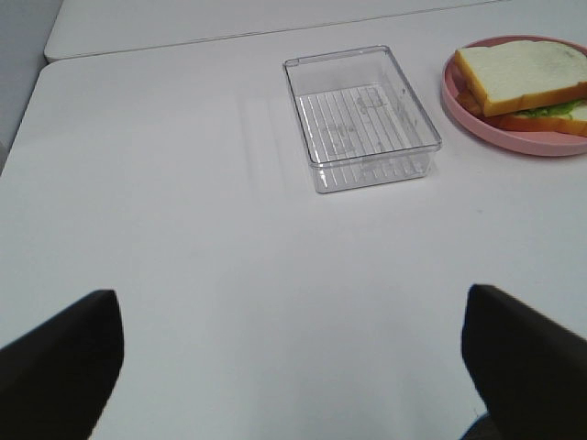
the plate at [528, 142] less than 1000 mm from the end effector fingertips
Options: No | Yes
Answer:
Yes
